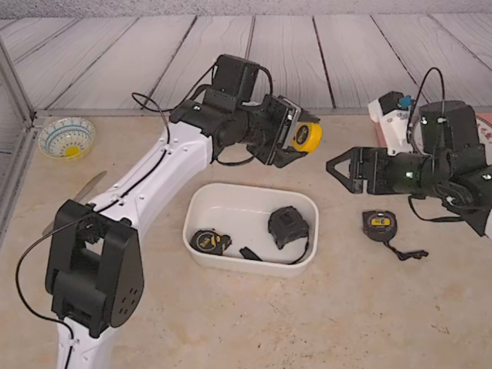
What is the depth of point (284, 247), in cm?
99.5
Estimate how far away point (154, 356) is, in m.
0.873
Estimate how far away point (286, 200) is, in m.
1.002
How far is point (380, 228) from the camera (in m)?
0.994
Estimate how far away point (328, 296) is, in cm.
94.1
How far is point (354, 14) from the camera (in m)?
1.084
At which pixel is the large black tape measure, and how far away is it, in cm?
(285, 225), 99.4 cm
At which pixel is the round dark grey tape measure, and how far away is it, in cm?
(380, 226), 99.3 cm
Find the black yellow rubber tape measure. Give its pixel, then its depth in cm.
(209, 241), 97.6 cm
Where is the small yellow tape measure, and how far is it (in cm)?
(307, 137), 86.3 cm
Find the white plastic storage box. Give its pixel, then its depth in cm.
(242, 212), 105.5 cm
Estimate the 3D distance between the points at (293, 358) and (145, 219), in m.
0.439
